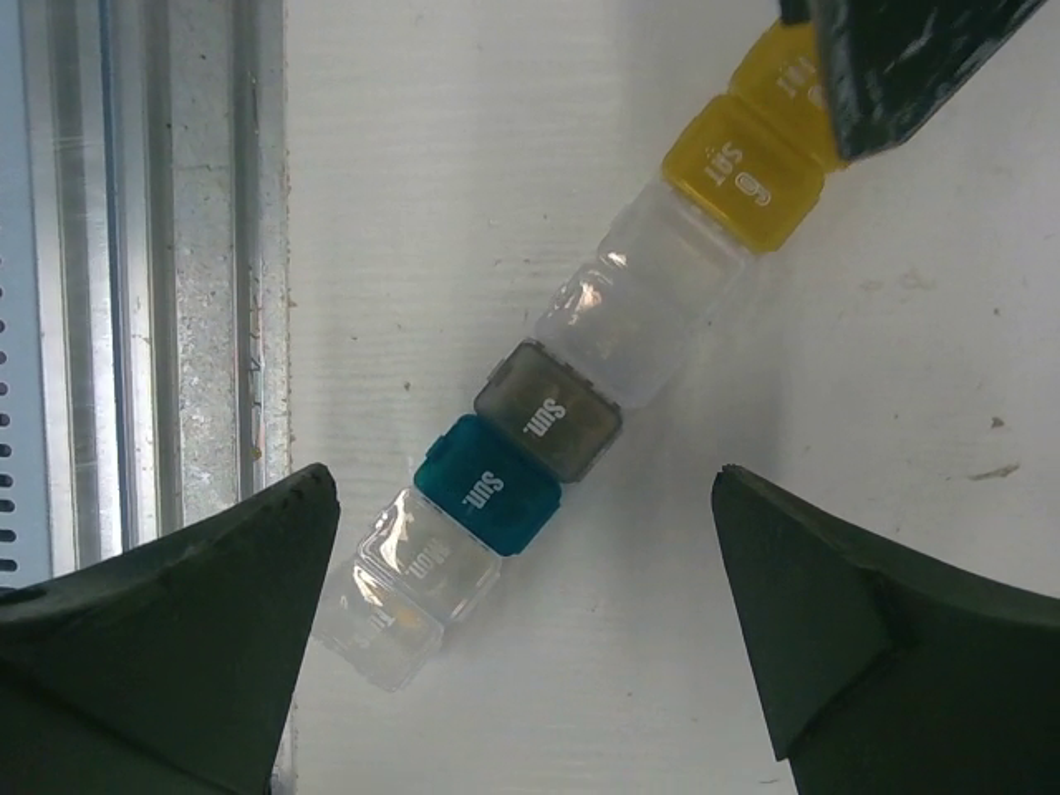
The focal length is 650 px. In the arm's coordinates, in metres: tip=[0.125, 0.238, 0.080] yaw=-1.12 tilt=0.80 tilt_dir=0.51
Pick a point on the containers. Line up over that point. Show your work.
Containers: pixel (547, 414)
Spot straight below the gripper: (535, 452)
Error right in the image: about 0.004 m
Error up in the image: about 0.011 m
Image right, in the arm's axes = (cos(yaw), sin(yaw)) = (cos(-1.12), sin(-1.12)) = (0.436, -0.900)
Image up, in the arm's axes = (-sin(yaw), cos(yaw)) = (0.900, 0.436)
Move = error right * image right + error up * image up = 0.004 * (0.436, -0.900) + 0.011 * (0.900, 0.436) = (0.012, 0.001) m
Goal = tip + move = (0.125, 0.238) + (0.012, 0.001) = (0.137, 0.239) m
Distance to move = sqrt(0.012^2 + 0.001^2) = 0.012 m
Lined up to begin with (within 0.02 m)? 0.012 < 0.02, so yes
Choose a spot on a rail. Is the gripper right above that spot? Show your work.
Rail: pixel (166, 249)
Spot straight below the gripper: (535, 452)
Error right in the image: about -0.126 m
Error up in the image: about 0.064 m
Image right, in the arm's axes = (cos(yaw), sin(yaw)) = (cos(-1.12), sin(-1.12)) = (0.436, -0.900)
Image up, in the arm's axes = (-sin(yaw), cos(yaw)) = (0.900, 0.436)
Move = error right * image right + error up * image up = -0.126 * (0.436, -0.900) + 0.064 * (0.900, 0.436) = (0.003, 0.141) m
Goal = tip + move = (0.125, 0.238) + (0.003, 0.141) = (0.128, 0.379) m
Distance to move = sqrt(0.003^2 + 0.141^2) = 0.141 m
Lined up (within 0.02 m)? 0.141 >= 0.02, so no
